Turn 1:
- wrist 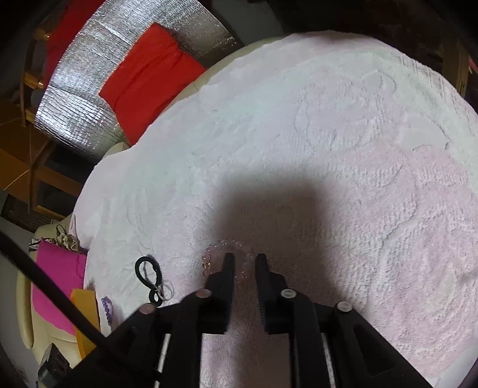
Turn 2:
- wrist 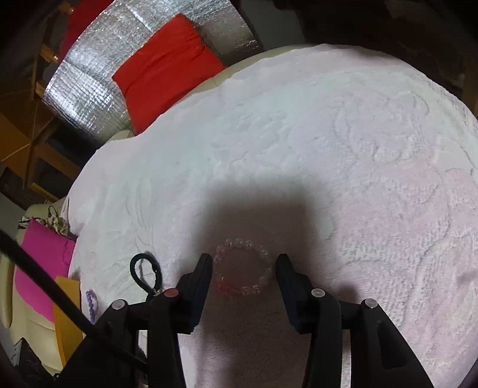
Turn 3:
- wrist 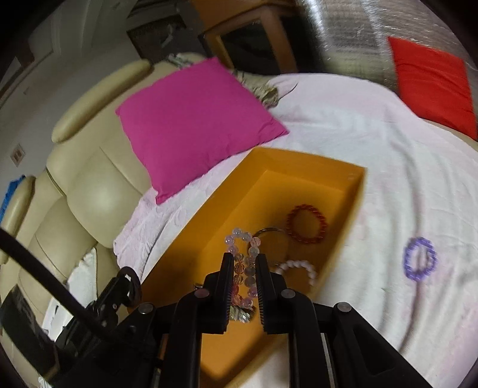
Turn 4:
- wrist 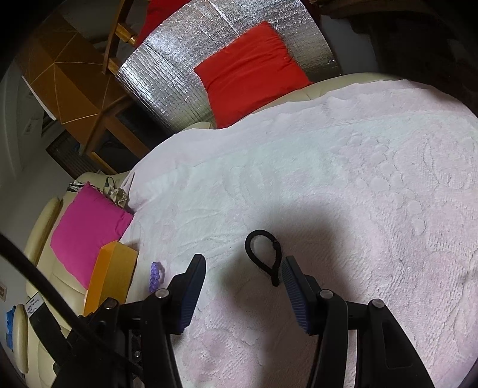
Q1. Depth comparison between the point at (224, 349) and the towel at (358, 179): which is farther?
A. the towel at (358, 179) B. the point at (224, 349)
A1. A

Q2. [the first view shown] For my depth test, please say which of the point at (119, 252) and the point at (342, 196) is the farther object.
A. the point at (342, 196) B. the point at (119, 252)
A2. B

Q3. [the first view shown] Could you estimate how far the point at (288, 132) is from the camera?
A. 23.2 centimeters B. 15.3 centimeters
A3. B

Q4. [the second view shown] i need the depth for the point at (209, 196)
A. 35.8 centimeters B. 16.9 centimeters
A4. B

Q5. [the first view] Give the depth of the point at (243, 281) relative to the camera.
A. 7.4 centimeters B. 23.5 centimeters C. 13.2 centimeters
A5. C

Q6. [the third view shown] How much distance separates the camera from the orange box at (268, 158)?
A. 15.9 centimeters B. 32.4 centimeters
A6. B

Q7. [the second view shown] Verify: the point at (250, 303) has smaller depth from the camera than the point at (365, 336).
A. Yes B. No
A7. B

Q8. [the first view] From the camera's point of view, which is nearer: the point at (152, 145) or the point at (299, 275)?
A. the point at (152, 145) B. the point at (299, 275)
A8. B

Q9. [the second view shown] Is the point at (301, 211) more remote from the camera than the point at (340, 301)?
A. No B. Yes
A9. B

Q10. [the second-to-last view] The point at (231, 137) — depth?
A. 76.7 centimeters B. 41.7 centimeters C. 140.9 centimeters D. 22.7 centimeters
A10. B

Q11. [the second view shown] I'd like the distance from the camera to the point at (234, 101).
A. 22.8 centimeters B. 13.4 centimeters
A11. A

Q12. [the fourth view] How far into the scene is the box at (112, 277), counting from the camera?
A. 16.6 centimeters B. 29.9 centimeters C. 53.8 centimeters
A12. B

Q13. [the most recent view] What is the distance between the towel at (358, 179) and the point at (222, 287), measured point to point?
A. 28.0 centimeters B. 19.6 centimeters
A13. B

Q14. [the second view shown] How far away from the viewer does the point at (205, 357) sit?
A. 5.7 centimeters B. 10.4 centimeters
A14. B

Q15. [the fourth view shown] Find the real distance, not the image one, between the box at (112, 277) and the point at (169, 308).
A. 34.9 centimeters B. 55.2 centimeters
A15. A

